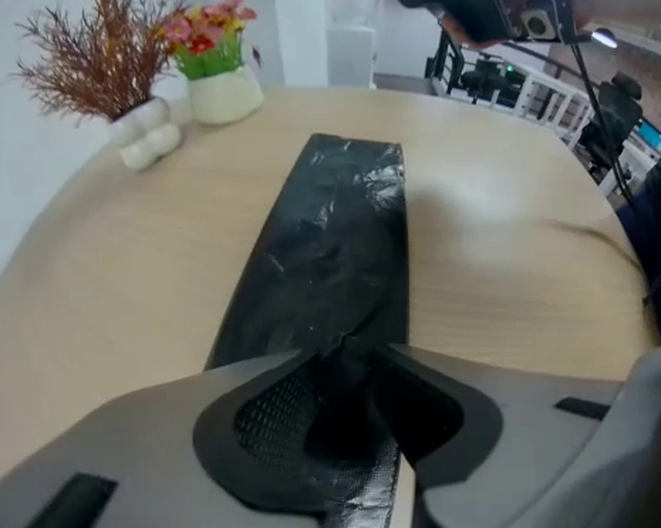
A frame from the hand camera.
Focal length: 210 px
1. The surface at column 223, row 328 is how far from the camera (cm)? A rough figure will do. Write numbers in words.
thirteen centimetres
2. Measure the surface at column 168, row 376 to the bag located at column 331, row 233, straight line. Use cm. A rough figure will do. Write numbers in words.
fifteen centimetres
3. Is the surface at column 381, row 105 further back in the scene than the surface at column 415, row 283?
yes
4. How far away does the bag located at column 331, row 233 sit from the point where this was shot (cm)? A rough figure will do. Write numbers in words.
fifteen centimetres
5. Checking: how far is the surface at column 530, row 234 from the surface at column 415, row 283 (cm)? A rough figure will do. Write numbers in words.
thirteen centimetres
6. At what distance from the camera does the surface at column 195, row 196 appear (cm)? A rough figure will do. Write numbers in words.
twenty centimetres
